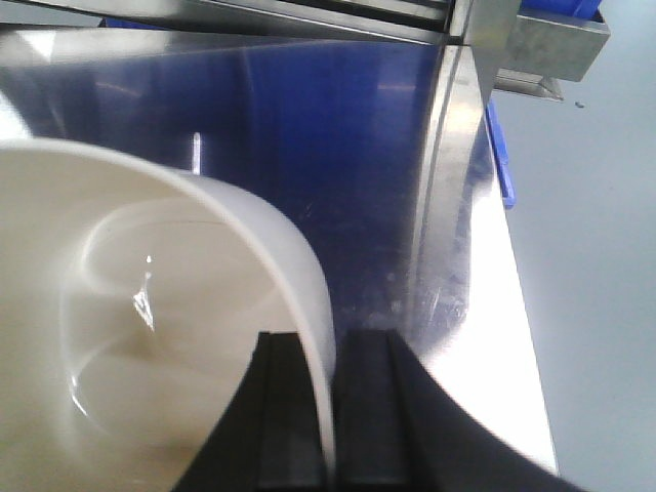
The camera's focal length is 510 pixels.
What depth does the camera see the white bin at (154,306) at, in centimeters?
16.7 cm.
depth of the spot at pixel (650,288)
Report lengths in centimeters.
120.8 cm.
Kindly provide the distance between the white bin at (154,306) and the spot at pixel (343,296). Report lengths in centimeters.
19.5 cm.
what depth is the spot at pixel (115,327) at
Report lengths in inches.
6.5 in.
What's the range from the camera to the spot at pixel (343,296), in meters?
0.349 m.
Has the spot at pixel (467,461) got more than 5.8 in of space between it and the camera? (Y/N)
N.
